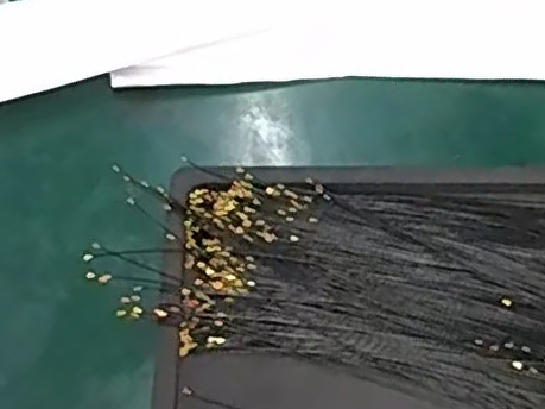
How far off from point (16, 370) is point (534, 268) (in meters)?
0.242

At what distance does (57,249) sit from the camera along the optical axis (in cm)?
38.3

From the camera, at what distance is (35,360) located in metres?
0.359

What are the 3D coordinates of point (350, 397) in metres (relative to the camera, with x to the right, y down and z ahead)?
(0.035, 0.083, 0.340)

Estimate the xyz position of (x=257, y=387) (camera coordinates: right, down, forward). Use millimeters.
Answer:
(-6, 78, 343)

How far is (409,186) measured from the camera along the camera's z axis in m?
0.388

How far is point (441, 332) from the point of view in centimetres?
34.9

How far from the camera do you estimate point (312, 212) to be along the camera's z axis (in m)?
0.374

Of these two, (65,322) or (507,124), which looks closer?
(65,322)

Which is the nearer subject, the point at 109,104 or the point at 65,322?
the point at 65,322

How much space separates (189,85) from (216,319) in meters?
0.148

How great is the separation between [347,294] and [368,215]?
42 millimetres

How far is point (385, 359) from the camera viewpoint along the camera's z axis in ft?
1.136

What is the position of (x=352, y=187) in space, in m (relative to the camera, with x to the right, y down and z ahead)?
(0.040, -0.009, 0.384)

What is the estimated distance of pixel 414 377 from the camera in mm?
343

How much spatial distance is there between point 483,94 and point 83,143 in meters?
0.227

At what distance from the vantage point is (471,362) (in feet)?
1.130

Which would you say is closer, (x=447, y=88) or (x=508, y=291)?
(x=508, y=291)

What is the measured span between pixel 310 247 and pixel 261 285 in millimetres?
30

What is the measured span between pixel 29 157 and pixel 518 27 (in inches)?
11.95

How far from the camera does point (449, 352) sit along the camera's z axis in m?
0.346
